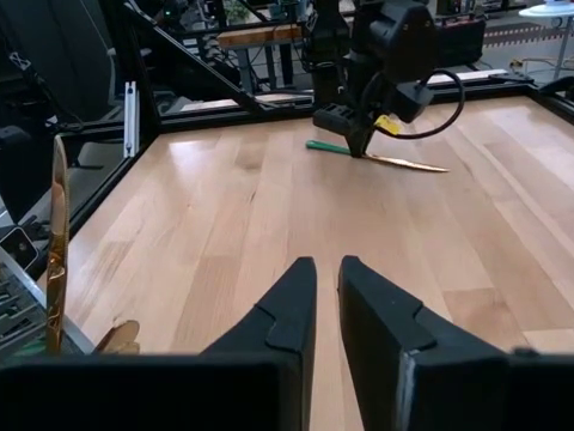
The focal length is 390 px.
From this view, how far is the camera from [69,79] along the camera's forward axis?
9.570ft

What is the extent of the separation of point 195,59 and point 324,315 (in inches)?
22.26

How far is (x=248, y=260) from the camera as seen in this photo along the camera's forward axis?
41.1 centimetres

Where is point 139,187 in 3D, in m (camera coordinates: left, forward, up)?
(0.224, 0.592, 0.043)

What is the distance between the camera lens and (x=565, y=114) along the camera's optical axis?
1.974 feet

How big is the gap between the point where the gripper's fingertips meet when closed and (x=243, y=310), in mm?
256

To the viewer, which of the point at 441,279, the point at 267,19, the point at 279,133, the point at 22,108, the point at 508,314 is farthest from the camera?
the point at 267,19

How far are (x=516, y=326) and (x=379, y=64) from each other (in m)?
0.323

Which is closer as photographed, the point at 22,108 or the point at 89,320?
the point at 89,320

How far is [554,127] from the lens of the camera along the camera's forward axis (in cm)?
58.2

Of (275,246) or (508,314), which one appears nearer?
(508,314)

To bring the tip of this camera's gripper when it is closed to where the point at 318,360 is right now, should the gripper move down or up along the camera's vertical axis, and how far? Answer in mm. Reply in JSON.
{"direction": "down", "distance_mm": 92}

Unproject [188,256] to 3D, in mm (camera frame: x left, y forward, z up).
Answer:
(108, 429, -45)

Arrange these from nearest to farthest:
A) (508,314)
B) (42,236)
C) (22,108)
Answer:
(508,314), (42,236), (22,108)

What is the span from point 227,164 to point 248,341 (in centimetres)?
57.5

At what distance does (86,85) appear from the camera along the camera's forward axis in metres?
3.057

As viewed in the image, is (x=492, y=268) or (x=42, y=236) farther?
(x=42, y=236)

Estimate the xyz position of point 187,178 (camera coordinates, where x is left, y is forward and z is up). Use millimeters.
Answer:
(152, 595, 56)

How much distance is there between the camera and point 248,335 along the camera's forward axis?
0.064m

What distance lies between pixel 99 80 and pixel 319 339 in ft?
11.422

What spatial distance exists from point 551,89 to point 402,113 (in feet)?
1.154

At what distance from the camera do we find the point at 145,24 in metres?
0.688

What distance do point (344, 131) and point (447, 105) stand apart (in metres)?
0.322

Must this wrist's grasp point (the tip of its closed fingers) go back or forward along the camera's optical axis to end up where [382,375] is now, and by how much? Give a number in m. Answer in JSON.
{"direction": "back", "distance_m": 0.037}

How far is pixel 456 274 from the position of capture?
35.3 centimetres

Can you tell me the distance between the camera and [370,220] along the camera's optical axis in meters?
0.441

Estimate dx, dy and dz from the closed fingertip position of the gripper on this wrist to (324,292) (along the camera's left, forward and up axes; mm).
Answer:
(-23, 248, -52)
